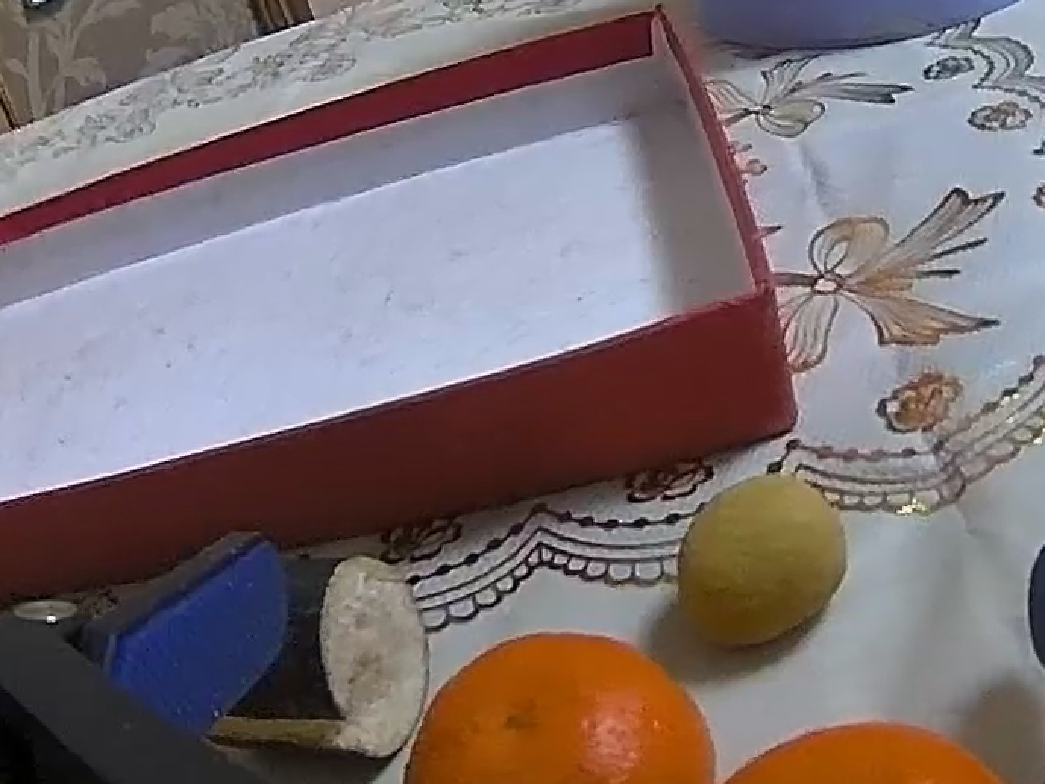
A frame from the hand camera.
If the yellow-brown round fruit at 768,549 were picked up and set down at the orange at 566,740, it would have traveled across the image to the left.
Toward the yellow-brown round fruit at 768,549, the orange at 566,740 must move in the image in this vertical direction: up.
